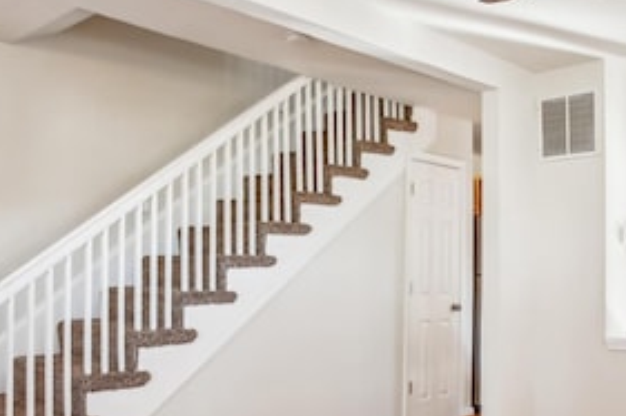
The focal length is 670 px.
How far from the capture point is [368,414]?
491 centimetres

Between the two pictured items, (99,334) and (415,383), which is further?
(415,383)

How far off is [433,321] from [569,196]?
167 centimetres

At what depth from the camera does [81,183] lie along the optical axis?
15.1 feet

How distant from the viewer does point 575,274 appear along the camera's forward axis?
4235 millimetres

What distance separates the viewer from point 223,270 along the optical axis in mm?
4153

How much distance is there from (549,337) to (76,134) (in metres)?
3.40

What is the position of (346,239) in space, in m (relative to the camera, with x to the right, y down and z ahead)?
(0.25, 0.24, 4.89)

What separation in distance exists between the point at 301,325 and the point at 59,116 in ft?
6.87

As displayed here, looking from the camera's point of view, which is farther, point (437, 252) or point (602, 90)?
point (437, 252)

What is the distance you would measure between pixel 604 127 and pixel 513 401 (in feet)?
5.94

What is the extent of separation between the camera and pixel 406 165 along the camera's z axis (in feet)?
17.5

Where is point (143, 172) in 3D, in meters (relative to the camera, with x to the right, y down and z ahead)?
(-1.19, -0.23, 4.89)

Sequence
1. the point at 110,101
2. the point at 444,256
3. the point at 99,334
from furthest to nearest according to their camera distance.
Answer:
1. the point at 444,256
2. the point at 110,101
3. the point at 99,334

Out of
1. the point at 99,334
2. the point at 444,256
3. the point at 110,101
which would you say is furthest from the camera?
the point at 444,256

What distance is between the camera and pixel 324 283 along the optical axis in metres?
4.72

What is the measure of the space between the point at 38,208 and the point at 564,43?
3.39 m

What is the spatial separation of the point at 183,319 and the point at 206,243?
0.74 m

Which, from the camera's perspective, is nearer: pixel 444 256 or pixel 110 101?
pixel 110 101

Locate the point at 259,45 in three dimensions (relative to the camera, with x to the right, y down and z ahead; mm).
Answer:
(-297, -907, 3993)

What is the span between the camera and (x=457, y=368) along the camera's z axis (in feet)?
18.6

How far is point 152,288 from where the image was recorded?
3832mm

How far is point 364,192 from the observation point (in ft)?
16.4
